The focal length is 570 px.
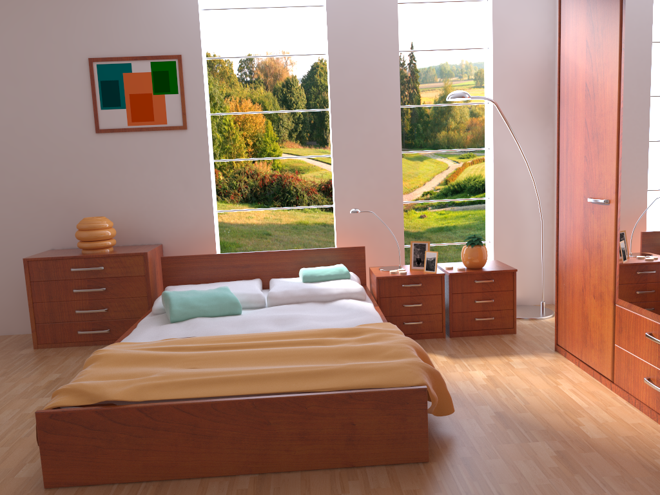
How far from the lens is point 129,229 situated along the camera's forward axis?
4.18 metres

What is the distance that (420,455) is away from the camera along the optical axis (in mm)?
2153

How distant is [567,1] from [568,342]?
5.99ft

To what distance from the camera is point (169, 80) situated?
4.05 metres

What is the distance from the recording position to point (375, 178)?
422 centimetres

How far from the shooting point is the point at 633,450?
7.17ft

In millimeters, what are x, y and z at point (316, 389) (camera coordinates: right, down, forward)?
(-52, 530, 2133)

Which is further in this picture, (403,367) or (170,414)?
(403,367)

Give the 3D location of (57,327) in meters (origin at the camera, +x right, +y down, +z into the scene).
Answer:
(-1.83, 0.54, 3.84)

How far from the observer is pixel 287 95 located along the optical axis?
6.14 meters

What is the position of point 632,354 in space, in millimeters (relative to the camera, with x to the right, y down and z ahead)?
(1358, 482, 2566)

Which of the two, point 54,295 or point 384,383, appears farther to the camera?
point 54,295

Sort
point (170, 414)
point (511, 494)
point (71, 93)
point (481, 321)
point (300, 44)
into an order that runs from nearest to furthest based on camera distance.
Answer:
point (511, 494) < point (170, 414) < point (481, 321) < point (71, 93) < point (300, 44)

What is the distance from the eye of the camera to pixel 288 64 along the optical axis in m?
6.10

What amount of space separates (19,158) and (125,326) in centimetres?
145

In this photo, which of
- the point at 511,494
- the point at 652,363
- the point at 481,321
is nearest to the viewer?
the point at 511,494

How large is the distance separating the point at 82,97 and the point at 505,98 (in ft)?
9.99

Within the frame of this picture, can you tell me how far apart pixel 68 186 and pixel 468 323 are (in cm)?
296

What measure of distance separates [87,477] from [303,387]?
0.86 metres

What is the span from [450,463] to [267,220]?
14.6 feet

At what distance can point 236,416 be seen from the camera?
2095 millimetres

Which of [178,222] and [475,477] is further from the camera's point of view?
[178,222]

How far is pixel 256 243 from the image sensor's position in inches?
248
